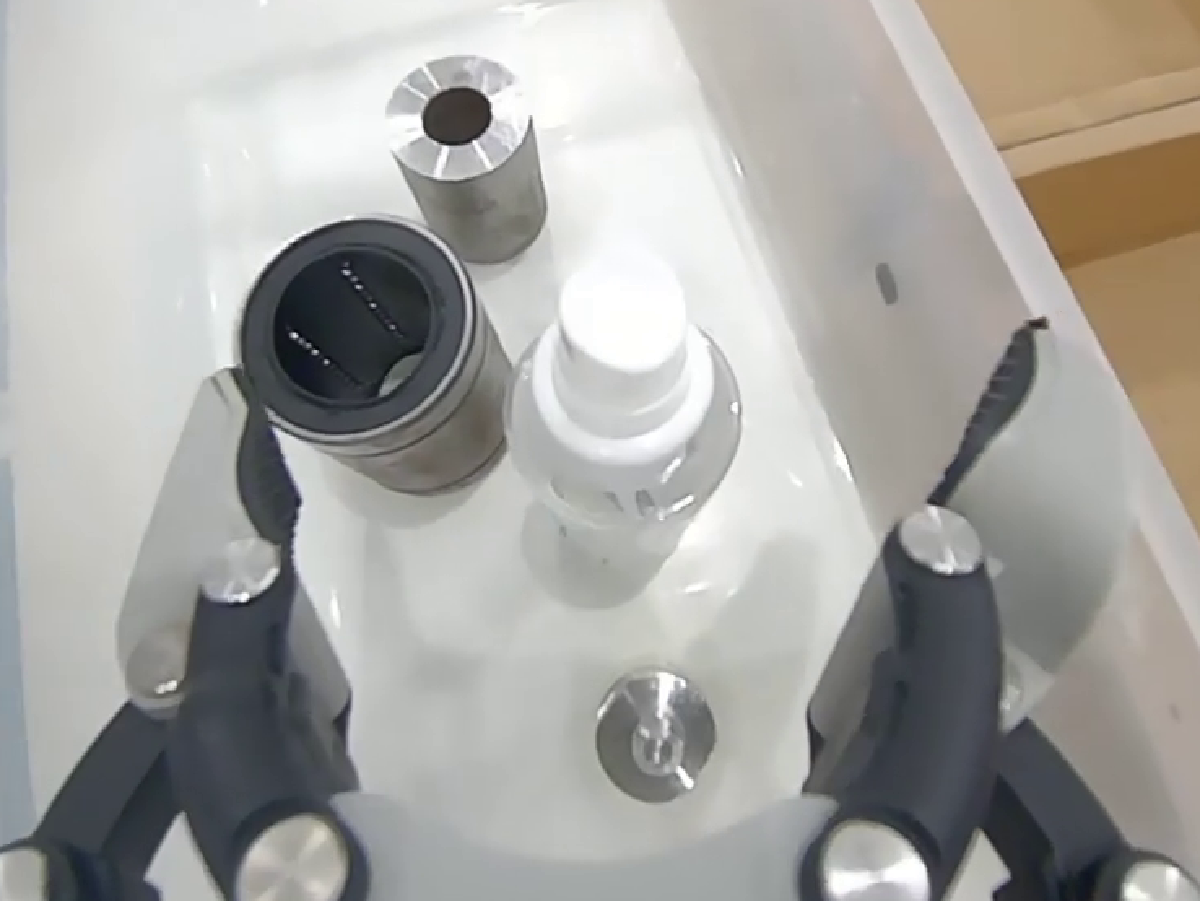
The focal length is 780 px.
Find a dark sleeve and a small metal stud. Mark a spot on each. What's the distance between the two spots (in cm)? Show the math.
Dark sleeve: pixel (366, 371), depth ≈ 21.1 cm
Small metal stud: pixel (657, 732), depth ≈ 15.4 cm
Offset across the image ≈ 10.4 cm
Depth offset = 21.1 - 15.4 = 5.7 cm
Distance = √(offset across the image² + depth offset²) = √(10.4² + 5.7²) = 11.9 cm
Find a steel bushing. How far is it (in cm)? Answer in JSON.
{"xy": [460, 156], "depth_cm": 19.3}
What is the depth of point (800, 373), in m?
0.228
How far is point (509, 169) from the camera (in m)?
0.197
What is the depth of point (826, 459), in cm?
22.0
